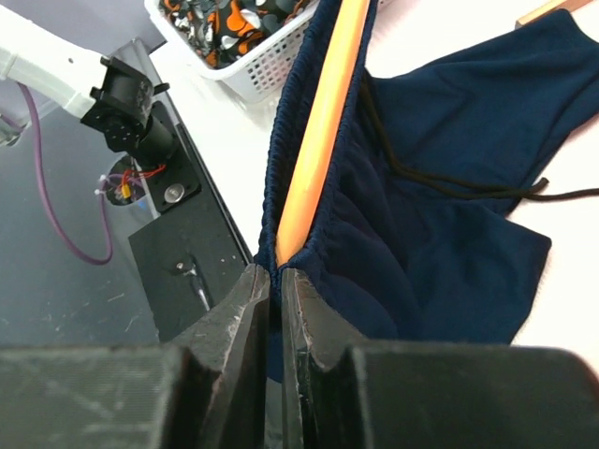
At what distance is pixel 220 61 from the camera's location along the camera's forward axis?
51.8cm

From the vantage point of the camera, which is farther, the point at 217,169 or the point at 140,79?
the point at 217,169

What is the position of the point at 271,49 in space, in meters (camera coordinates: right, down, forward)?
(-0.033, -0.207, 0.472)

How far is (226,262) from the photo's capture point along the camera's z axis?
487 millimetres

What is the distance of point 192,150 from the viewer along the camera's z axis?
1.899ft

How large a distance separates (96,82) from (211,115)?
0.589 feet

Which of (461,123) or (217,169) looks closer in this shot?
(461,123)

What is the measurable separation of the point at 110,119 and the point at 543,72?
489 mm

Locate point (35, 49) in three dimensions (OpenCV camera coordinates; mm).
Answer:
(-274, -182, 402)

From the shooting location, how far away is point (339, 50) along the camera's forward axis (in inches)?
6.33

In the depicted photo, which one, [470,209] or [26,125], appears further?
[26,125]

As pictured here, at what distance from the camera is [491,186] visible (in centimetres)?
41.7

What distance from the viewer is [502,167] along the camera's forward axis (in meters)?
0.42

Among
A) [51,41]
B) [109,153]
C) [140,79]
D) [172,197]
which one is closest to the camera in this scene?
[51,41]

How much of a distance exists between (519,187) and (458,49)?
205 mm

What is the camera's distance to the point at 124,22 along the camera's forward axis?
0.70m

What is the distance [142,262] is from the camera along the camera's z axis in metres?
0.52

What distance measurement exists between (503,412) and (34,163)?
81.1 centimetres

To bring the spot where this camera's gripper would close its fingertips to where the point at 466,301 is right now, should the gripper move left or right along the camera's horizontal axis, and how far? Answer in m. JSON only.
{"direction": "right", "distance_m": 0.163}

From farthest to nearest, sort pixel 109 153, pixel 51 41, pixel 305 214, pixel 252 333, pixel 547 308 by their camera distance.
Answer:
1. pixel 109 153
2. pixel 51 41
3. pixel 547 308
4. pixel 305 214
5. pixel 252 333

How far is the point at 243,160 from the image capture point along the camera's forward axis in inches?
21.30

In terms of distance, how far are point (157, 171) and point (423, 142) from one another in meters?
0.36

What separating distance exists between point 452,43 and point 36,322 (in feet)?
2.19

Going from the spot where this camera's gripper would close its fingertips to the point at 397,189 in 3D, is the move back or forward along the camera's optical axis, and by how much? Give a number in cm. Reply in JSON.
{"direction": "forward", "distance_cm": 28.4}

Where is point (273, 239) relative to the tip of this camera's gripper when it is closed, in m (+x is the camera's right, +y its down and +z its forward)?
(-0.001, -0.012, -0.005)

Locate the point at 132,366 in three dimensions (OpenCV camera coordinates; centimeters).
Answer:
(-1.4, 1.2, 3.2)

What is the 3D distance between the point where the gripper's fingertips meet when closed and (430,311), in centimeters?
27.3
